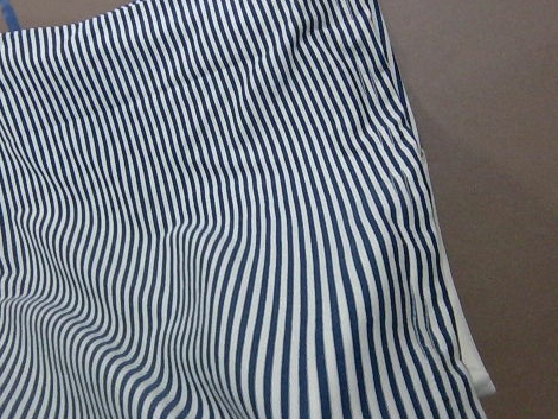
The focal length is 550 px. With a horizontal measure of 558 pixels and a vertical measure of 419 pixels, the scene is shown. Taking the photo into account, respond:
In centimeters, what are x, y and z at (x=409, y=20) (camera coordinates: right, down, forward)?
(8.7, -12.6, 36.9)

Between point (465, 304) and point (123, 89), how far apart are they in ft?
0.89

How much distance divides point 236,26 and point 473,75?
0.523 feet

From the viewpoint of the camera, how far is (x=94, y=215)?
38.3 centimetres

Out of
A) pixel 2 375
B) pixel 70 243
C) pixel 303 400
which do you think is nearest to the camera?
pixel 303 400

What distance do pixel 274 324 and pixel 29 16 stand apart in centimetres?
33.0

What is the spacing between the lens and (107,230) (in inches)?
14.85

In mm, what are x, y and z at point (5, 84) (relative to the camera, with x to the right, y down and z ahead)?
(-207, -94, 404)

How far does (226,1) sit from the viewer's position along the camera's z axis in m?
0.38

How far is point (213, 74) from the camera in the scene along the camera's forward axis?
1.221ft

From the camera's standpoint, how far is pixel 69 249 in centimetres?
38.2

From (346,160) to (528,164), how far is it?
11.2cm

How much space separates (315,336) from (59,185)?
0.24m

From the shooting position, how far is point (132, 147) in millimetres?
379

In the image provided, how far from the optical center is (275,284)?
271 mm

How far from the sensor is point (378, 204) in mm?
316

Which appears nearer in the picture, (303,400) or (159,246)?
(303,400)

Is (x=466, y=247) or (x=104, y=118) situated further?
(x=104, y=118)

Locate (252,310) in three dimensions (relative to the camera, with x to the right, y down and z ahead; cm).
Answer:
(-1.3, 4.8, 26.3)

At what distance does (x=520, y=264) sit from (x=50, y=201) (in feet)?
1.05

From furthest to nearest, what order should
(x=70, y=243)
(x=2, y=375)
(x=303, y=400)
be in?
(x=70, y=243) > (x=2, y=375) > (x=303, y=400)

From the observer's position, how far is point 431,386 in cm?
25.4

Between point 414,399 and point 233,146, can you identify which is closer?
point 414,399
